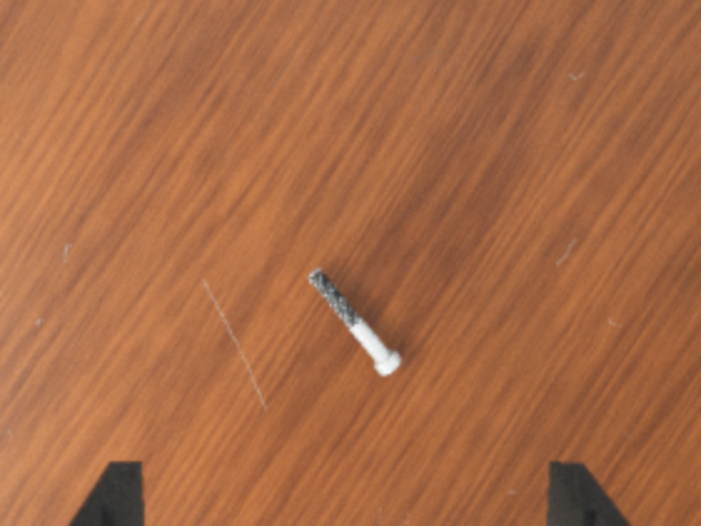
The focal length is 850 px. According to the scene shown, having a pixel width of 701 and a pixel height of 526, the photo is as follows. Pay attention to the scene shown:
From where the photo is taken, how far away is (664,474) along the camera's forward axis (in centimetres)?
31.7

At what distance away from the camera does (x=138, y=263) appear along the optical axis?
0.286 m

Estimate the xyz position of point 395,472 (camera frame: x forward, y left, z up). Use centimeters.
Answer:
(30.3, -1.6, -7.5)

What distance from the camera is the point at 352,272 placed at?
11.69 inches

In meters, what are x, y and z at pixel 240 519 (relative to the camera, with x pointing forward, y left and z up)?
(0.296, 0.039, -0.091)

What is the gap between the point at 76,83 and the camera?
28.0cm

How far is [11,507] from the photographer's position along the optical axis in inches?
11.18

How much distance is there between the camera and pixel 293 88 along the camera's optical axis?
0.954 feet

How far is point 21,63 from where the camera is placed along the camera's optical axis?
0.278 metres

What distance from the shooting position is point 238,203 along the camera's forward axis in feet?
0.952
